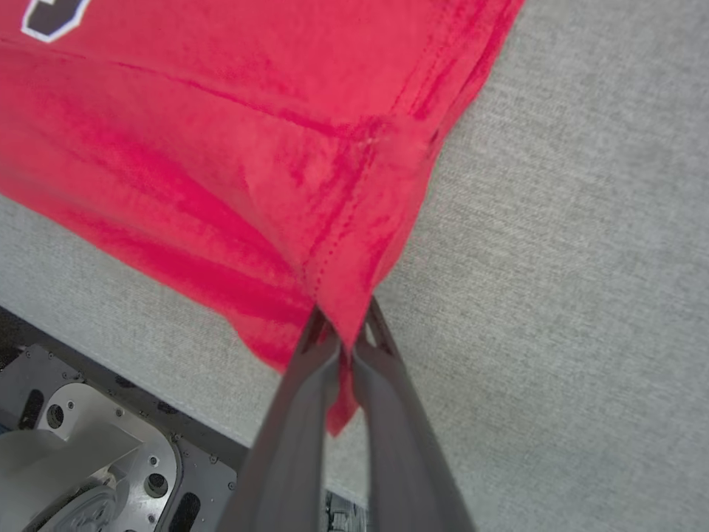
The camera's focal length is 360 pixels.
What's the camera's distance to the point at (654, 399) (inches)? around 4.8 in
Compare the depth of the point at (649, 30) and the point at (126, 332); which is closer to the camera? the point at (649, 30)
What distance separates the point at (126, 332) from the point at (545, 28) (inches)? around 7.8 in
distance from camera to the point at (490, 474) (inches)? around 5.3 in
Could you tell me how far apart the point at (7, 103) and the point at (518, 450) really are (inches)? around 9.6 in
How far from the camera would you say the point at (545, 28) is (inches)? around 4.6 in
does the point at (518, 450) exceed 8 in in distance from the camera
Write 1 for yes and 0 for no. 0
